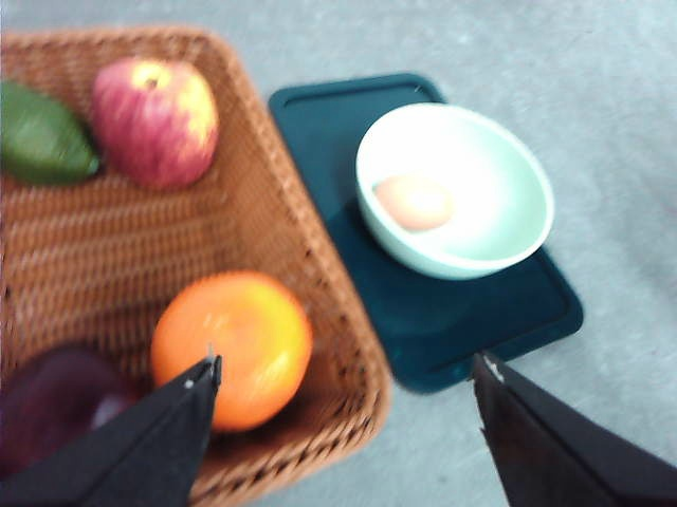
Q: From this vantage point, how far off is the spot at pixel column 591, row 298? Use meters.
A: 0.381 m
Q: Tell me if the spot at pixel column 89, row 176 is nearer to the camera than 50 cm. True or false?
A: True
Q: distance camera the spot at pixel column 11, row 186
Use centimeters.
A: 29.5 cm
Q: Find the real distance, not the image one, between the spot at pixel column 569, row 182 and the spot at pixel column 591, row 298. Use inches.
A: 4.7 in
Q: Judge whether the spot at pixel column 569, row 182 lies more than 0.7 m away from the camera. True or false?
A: False
